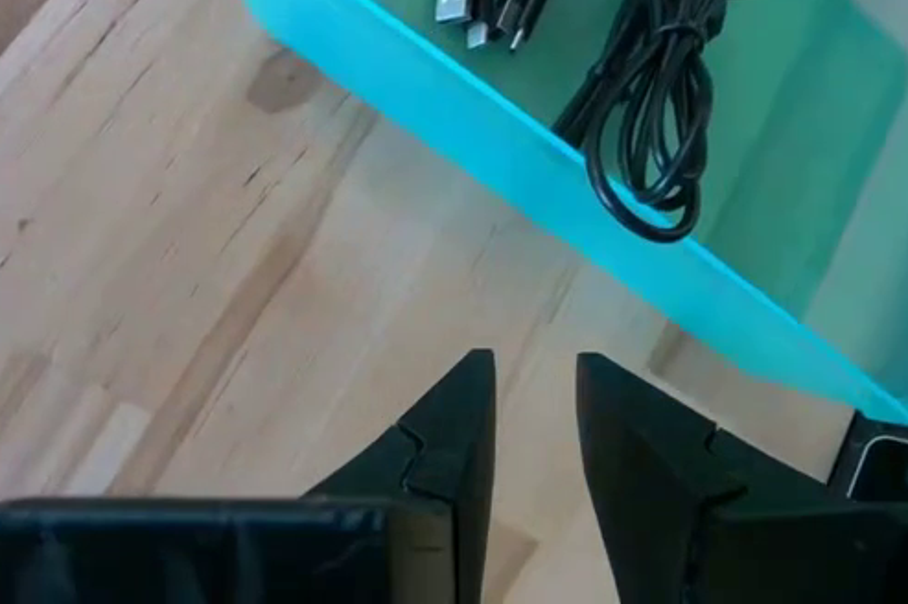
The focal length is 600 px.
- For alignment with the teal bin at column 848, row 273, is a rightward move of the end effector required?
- yep
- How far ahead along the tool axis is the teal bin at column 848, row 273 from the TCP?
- about 13.2 cm
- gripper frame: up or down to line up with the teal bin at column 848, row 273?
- down
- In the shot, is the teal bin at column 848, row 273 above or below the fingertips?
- above
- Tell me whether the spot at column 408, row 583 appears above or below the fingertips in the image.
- below
